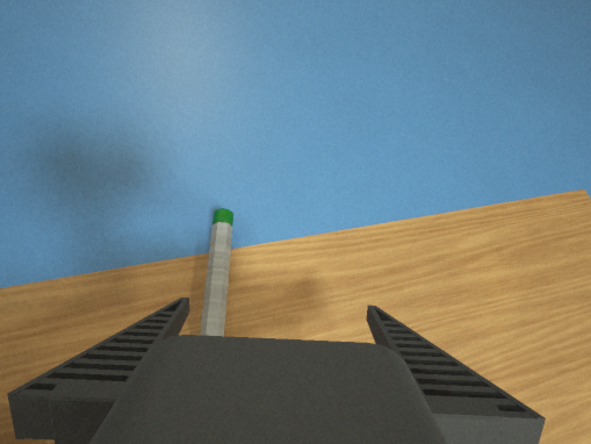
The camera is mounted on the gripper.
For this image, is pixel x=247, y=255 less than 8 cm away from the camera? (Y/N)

N

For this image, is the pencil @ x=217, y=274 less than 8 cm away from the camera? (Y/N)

N

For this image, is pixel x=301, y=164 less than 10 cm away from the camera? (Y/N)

N

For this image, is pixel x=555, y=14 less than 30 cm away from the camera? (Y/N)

N

